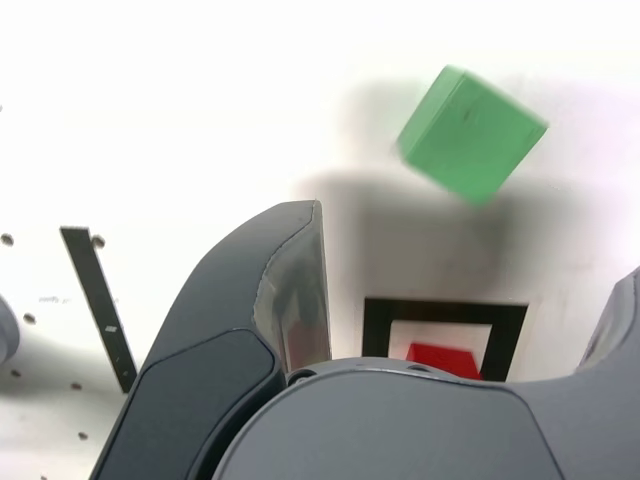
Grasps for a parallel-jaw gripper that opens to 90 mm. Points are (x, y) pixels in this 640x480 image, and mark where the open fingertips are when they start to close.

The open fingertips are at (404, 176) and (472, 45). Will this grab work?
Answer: Yes

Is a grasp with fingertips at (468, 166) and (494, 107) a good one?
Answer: No

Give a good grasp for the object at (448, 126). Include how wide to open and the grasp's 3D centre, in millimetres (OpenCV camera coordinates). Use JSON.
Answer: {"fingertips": [[402, 205], [547, 48]], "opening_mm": 90, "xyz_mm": [69, -49, 179]}

